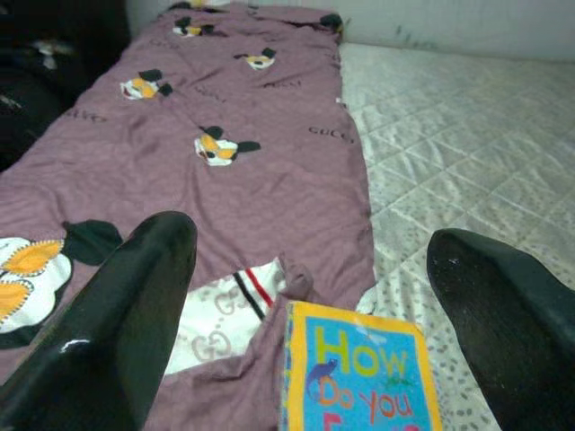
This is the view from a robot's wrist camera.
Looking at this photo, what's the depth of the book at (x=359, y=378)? 14.4 in.
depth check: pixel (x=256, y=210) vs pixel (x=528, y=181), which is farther Pixel (x=528, y=181).
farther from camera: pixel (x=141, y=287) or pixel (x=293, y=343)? Pixel (x=293, y=343).
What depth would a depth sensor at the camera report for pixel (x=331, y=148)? 27.9 in.
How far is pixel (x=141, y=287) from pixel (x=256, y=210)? 19.5 in.
